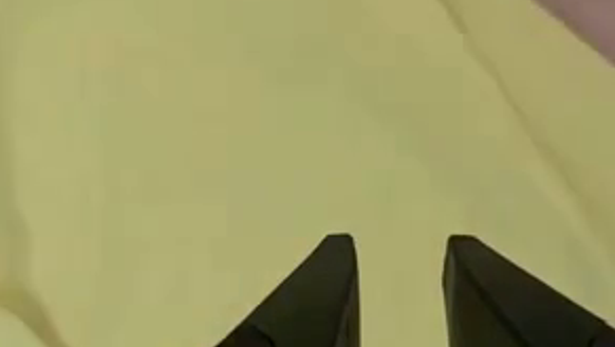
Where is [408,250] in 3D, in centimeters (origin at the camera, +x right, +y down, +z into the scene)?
(3.3, 2.5, 22.1)

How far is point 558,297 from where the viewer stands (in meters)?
0.082

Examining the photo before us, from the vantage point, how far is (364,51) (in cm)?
21.3

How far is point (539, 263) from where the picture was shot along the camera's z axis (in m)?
0.211

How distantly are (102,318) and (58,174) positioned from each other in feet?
0.181

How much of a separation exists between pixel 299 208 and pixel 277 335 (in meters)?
0.156

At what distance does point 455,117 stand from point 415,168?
2.0 cm

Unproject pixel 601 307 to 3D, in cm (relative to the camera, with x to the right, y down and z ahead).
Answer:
(9.0, 4.1, 20.8)

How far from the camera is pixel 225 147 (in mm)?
231

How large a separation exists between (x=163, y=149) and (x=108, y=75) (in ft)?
0.105

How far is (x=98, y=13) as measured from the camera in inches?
9.21

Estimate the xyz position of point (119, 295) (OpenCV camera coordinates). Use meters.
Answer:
(-0.068, 0.044, 0.252)

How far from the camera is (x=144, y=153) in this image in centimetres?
23.9

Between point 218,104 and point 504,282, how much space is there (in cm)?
15.6

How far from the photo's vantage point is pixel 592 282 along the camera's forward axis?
0.681ft

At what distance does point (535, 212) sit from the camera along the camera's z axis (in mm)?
208

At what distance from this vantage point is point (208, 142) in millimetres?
232

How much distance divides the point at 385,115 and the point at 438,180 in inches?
1.04
